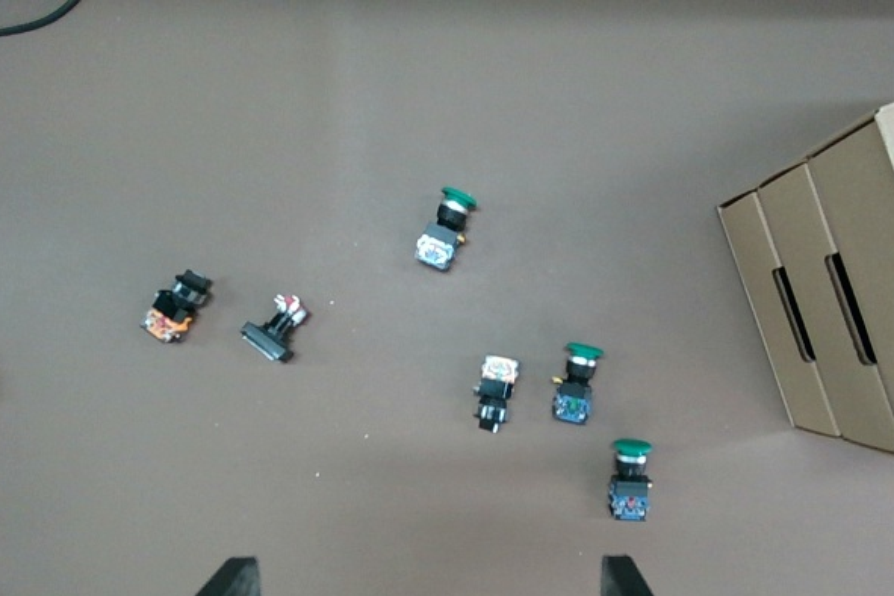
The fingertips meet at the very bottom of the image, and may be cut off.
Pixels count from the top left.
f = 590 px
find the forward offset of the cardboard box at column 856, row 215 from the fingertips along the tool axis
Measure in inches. Looks like 9.4 inches.
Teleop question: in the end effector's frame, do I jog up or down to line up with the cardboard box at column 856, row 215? The gripper should go up.
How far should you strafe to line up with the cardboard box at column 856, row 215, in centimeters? Something like 27.2 centimeters right.
